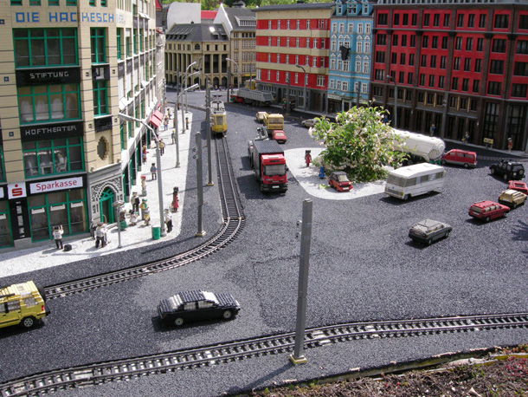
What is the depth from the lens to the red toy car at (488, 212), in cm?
254.6
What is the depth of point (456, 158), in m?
3.560
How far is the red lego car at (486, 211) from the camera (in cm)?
254.6
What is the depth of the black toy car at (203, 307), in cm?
157.3
